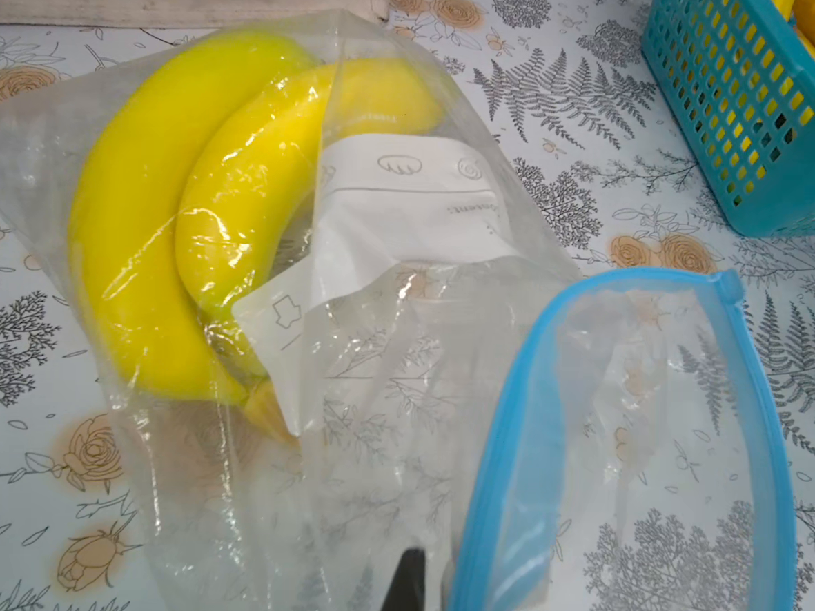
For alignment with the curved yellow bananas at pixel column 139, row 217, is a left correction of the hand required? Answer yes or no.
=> Yes
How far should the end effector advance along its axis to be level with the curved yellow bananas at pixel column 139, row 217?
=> 8.9 cm
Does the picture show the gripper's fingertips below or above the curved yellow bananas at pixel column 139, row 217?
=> Below
